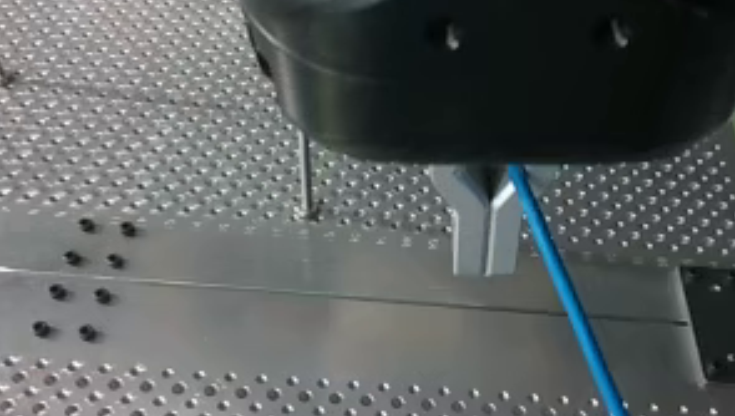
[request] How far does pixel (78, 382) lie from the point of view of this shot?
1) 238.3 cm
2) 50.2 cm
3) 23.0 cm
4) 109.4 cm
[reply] 2
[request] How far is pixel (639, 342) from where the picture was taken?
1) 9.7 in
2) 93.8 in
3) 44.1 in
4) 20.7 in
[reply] 4
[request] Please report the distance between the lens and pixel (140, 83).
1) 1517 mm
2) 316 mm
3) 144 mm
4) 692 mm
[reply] 4
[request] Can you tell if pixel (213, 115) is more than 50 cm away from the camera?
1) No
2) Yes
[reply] 2
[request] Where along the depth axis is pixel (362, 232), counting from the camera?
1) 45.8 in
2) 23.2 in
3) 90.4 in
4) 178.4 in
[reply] 2
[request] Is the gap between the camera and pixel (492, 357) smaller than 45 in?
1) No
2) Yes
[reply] 2
